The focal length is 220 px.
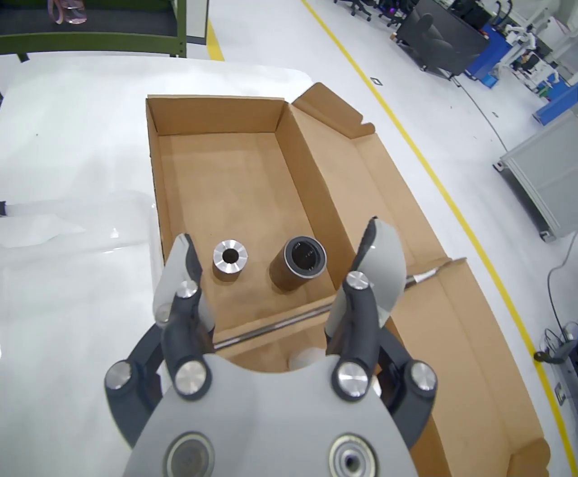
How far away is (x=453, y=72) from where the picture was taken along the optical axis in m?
2.894

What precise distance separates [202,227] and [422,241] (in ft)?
1.332

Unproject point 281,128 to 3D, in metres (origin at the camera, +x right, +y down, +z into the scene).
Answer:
(0.002, -0.187, 0.385)

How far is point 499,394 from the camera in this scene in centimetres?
31.2

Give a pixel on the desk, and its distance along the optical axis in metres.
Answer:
(67, 158), 0.293 metres

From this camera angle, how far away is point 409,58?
9.170 ft

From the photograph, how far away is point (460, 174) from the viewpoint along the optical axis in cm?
181.8

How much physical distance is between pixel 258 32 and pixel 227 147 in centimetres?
215.7

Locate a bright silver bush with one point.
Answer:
(230, 260)

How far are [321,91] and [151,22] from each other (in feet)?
2.953

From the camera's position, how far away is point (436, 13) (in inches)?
90.69

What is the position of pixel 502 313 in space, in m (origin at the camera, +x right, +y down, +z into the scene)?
(1.450, 0.523, 1.269)

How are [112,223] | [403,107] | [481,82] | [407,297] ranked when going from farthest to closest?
[481,82], [403,107], [407,297], [112,223]

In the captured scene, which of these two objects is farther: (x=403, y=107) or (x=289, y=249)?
(x=403, y=107)

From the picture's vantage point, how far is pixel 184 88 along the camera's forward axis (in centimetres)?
40.2

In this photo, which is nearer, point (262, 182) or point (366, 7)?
point (262, 182)

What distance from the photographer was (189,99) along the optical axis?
0.306 m

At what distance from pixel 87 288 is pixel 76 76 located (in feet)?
1.279

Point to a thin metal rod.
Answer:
(271, 327)

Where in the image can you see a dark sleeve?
(300, 261)

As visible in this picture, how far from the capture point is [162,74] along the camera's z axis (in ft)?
1.325
